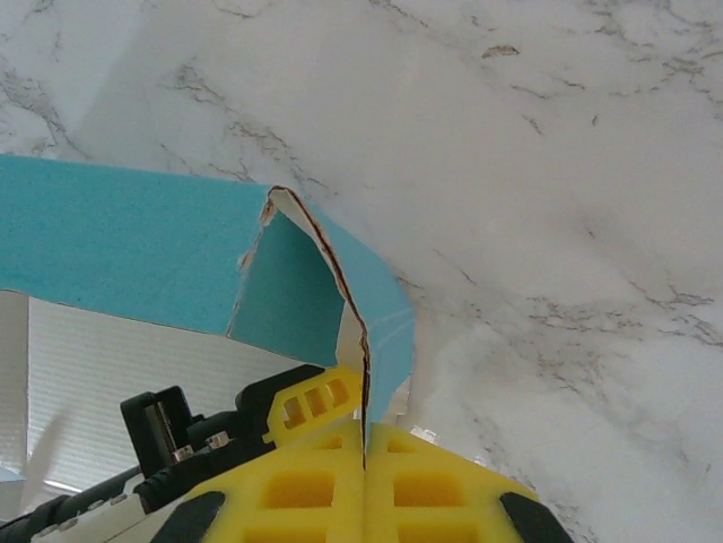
between the spot at pixel (441, 345) and the spot at pixel (17, 191) which is further from camera
Answer in a sentence.
Comparing the spot at pixel (441, 345) with the spot at pixel (17, 191), the object at greater depth is the spot at pixel (441, 345).
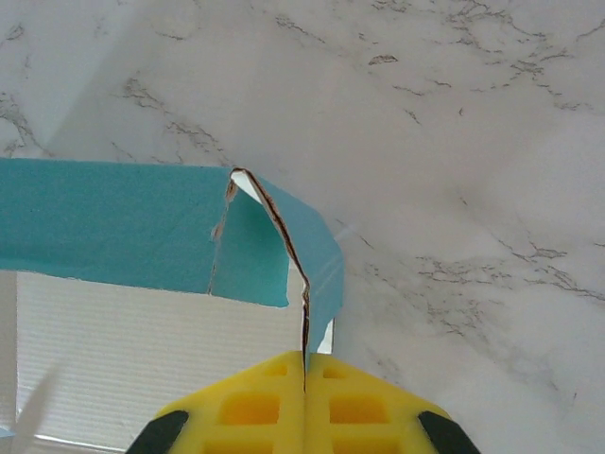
between the spot at pixel (524, 398) and the spot at pixel (170, 369) which is further from camera
Answer in a sentence.
Comparing the spot at pixel (524, 398) with the spot at pixel (170, 369), the object at greater depth is the spot at pixel (170, 369).
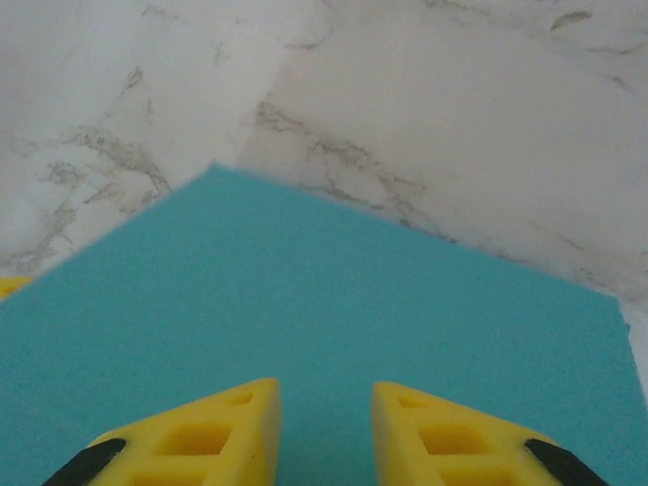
between the spot at pixel (216, 52) and the spot at pixel (488, 161) which is further from camera
Answer in a sentence.
Comparing the spot at pixel (216, 52) with the spot at pixel (488, 161), the object at greater depth is the spot at pixel (216, 52).
